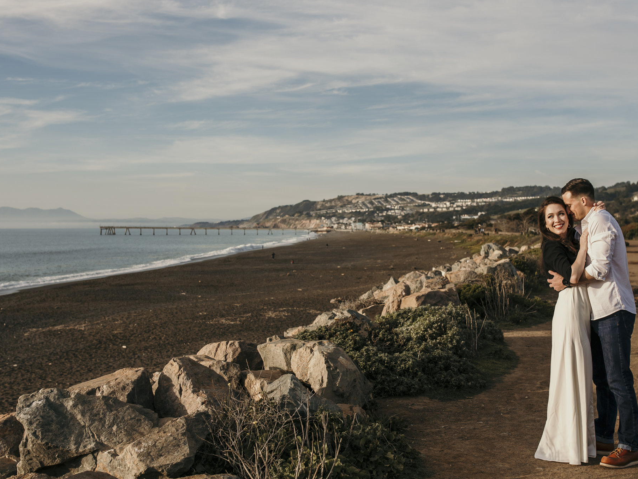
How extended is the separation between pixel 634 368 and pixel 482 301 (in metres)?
4.46

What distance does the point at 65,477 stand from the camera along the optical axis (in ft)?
10.6

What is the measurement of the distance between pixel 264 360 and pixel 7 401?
475cm

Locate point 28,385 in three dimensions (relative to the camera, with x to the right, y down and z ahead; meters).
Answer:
(-4.91, 2.48, 9.54)

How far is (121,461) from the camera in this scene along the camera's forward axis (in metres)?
3.82

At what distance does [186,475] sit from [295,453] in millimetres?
832

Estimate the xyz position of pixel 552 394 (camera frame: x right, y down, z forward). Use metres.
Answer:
(1.94, 1.29, 4.27)

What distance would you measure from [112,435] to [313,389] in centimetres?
205

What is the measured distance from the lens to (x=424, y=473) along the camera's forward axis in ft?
14.6

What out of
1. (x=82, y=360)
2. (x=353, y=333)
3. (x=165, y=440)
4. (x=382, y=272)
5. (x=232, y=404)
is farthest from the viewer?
(x=382, y=272)

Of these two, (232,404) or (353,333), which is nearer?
(232,404)

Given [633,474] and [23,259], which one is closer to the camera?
[633,474]

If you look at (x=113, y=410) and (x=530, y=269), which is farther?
(x=530, y=269)

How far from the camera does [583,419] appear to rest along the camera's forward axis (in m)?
4.15

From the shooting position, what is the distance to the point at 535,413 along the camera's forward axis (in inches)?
229

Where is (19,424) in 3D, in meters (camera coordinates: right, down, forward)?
(-2.51, 1.56, 4.74)

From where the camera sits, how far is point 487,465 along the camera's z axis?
4.52 metres

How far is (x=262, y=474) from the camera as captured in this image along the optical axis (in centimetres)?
404

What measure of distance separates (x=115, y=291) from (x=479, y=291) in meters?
16.9

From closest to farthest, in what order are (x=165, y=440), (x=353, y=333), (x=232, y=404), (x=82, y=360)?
1. (x=165, y=440)
2. (x=232, y=404)
3. (x=353, y=333)
4. (x=82, y=360)

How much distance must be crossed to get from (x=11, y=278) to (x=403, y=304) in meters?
30.5

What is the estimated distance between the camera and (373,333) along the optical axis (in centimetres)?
808

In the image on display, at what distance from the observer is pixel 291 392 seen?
15.5 ft
